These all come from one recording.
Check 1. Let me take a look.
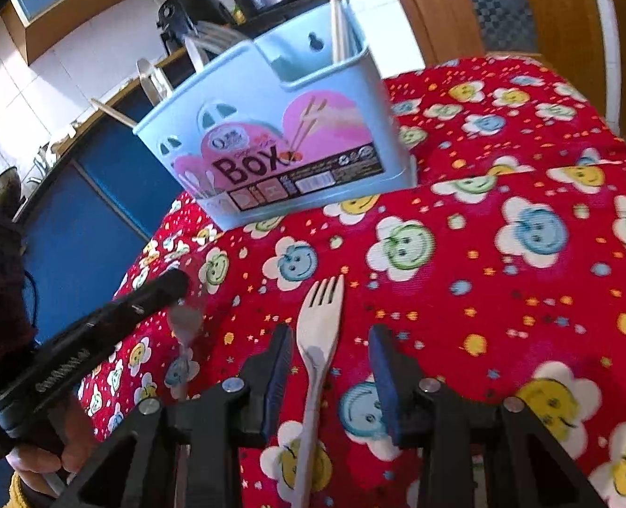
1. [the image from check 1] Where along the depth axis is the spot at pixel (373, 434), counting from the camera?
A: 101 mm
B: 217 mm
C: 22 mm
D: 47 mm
A
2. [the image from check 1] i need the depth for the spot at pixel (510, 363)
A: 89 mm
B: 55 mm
A
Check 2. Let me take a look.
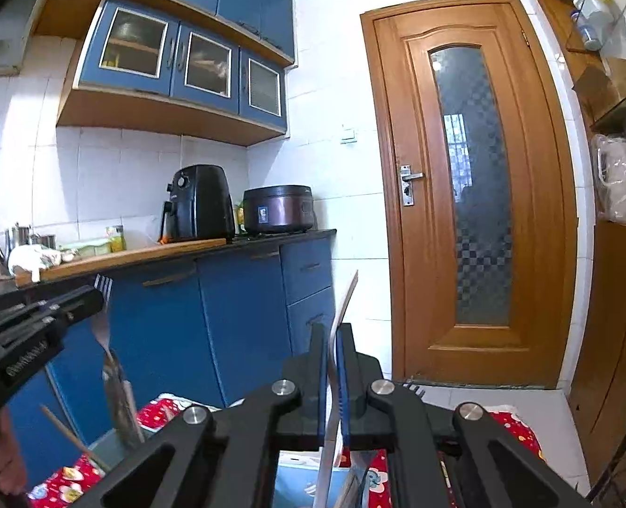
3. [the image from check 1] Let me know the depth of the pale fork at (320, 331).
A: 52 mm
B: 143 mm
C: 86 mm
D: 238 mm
B
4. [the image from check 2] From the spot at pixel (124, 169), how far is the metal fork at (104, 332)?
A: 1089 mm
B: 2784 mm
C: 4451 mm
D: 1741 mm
A
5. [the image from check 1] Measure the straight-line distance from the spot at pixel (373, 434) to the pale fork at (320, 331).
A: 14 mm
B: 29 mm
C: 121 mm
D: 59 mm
D
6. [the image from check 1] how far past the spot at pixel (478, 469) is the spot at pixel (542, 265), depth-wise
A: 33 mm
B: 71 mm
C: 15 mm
A
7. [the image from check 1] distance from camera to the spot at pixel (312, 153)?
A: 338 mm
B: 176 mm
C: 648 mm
B
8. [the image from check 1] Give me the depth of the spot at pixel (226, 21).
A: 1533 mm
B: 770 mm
B
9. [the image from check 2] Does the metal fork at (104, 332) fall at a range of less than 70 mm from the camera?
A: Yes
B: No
B
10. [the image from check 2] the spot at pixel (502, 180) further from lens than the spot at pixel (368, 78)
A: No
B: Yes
A
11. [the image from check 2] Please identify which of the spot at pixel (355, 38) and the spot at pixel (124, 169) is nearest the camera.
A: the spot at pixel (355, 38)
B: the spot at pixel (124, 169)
B
